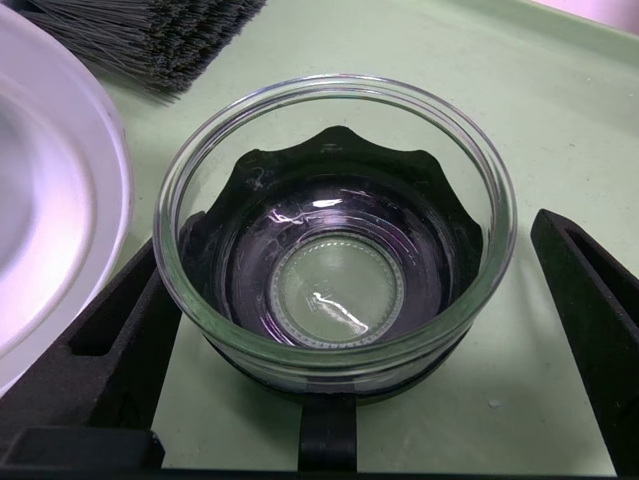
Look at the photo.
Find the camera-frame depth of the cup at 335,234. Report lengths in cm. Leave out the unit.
13.5
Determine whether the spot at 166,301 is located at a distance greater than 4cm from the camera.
Yes
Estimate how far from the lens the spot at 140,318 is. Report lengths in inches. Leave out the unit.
3.2
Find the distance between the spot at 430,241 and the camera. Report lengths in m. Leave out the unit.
0.122
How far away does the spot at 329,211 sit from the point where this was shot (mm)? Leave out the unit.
133
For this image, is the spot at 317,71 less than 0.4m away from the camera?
Yes
